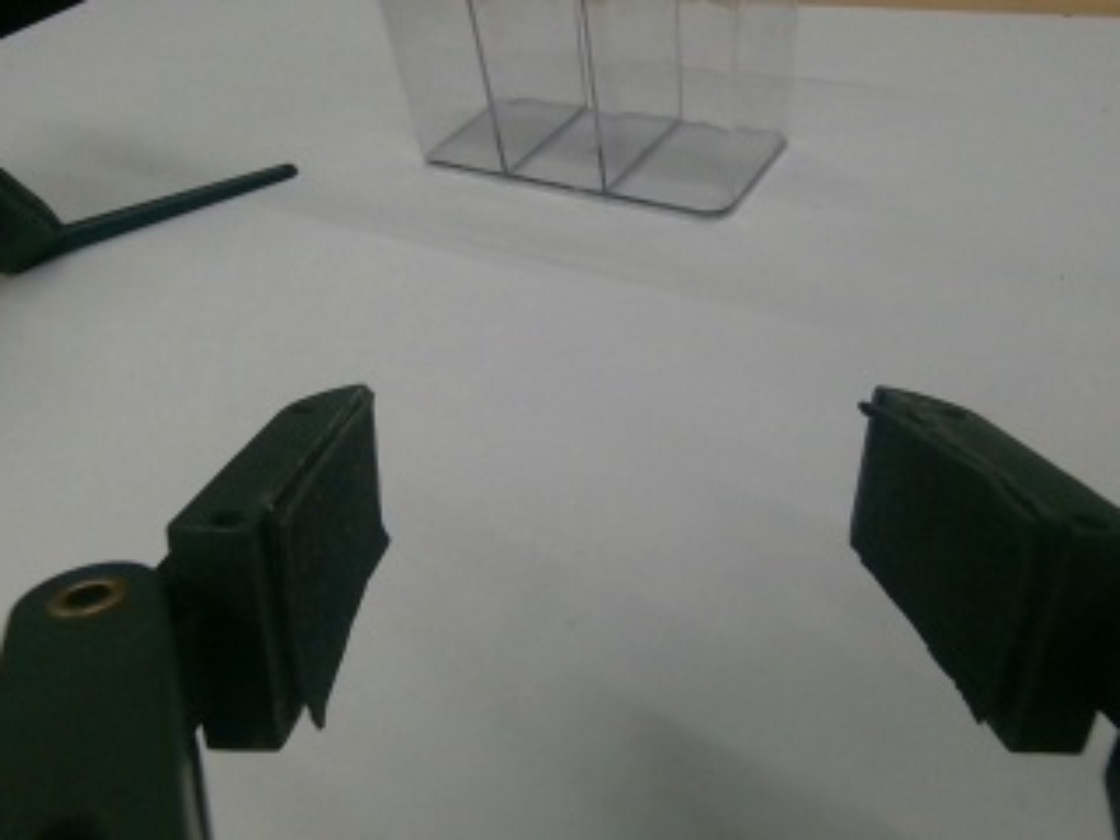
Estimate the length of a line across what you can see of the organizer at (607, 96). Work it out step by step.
Physical span ~ 13.2 cm
Edges: (411, 106), (789, 106)
Span in the image = 789 - 411 = 378 px
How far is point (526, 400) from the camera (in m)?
0.197
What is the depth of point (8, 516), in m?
0.194
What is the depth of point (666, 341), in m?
0.206
